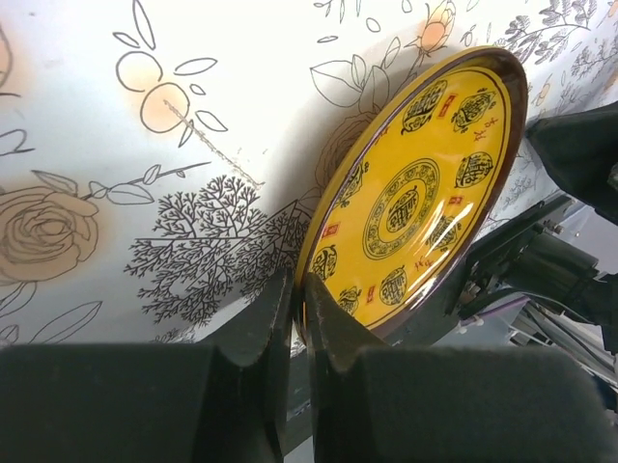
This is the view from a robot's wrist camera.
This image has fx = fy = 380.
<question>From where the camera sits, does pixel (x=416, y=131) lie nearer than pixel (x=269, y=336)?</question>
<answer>No</answer>
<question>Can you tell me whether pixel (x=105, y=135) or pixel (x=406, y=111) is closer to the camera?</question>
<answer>Pixel (x=105, y=135)</answer>
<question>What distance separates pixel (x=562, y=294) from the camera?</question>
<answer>Approximately 0.32 m</answer>
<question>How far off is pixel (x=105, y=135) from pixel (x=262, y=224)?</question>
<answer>Approximately 0.06 m</answer>
